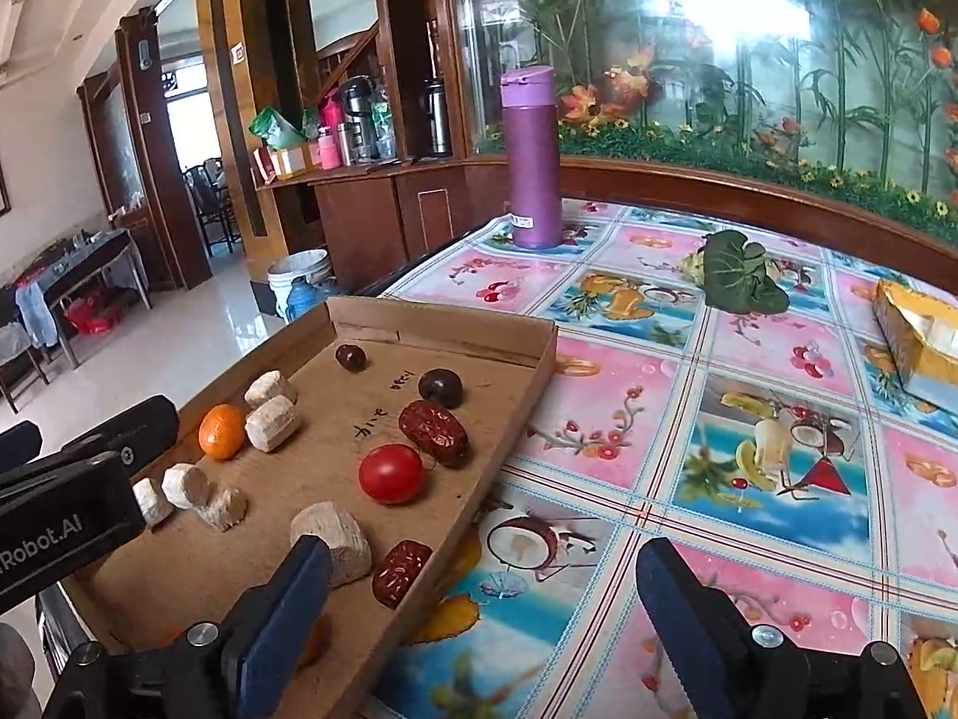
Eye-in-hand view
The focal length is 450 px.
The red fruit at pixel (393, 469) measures 3.3 centimetres across.
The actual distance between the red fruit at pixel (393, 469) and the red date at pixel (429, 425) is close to 3.5 centimetres.
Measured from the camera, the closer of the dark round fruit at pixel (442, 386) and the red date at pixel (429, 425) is the red date.
